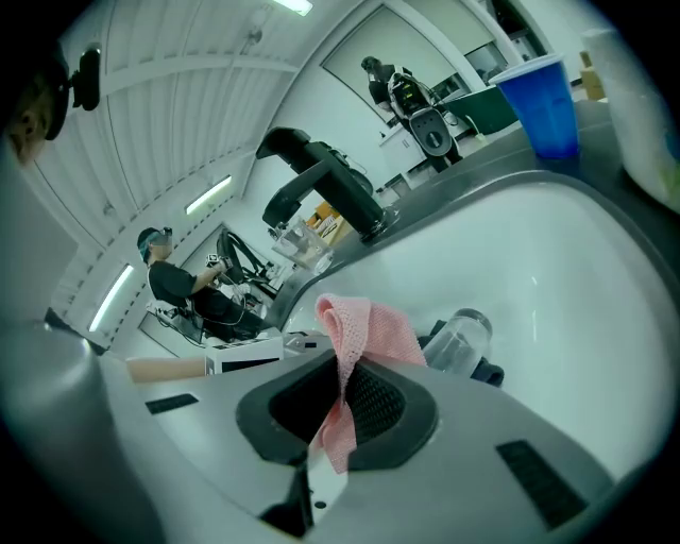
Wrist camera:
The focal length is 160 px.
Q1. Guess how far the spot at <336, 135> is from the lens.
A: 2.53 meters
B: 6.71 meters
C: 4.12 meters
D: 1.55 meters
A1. A

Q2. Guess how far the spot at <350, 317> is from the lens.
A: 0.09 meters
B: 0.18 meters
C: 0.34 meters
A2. A

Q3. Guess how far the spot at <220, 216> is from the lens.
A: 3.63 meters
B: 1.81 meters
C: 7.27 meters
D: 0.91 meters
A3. A

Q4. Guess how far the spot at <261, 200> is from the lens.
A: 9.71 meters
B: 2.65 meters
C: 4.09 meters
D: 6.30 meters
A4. C

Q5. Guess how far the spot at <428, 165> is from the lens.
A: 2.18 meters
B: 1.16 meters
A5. A

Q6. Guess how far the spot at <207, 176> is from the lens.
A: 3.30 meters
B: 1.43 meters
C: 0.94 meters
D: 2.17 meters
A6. D

